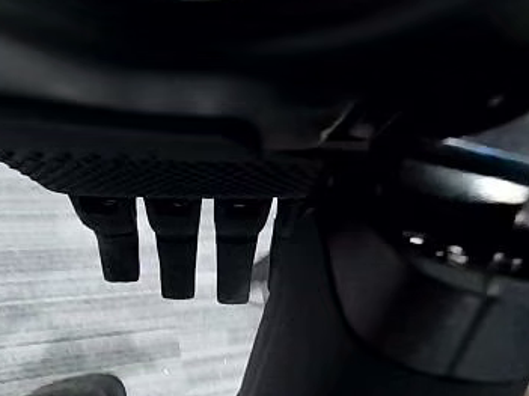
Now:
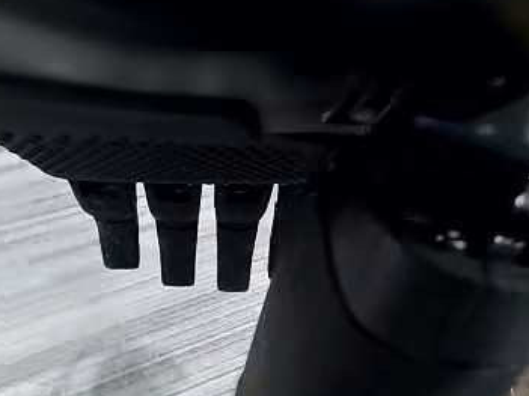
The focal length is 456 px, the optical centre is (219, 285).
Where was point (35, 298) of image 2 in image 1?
out of view
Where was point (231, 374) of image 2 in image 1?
[119, 319]
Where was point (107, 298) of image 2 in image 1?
[5, 207]
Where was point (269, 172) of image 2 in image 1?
on the gripper
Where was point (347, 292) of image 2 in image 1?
on the gripper
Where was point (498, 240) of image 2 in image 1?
on the gripper
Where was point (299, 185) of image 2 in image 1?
on the gripper
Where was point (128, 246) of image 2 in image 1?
on the gripper
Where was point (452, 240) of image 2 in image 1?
on the gripper
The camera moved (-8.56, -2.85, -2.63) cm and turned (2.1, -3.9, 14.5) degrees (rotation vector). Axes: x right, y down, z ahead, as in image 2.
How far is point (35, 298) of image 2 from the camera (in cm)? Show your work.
In image 1: out of view, so can't triangulate
Depth by eye ≈ 57.5 cm
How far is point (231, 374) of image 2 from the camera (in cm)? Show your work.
In image 1: (119, 319)
Lens distortion: small
Without the rotation = (119, 319) rotated by (-2.1, 3.9, -14.5) degrees = (164, 355)
Disparity in x = 164 − 231 = -67 px
Pixels from centre = 164 − 219 = -55 px
Depth = (focal length × move right − pixels from centre × move ahead) / disparity = (456 × (-8.56) − (-55) × (-2.63)) / (-67) = (-3903.36 − 144.65) / (-67) = -4048.01 / (-67) = 60.4 cm
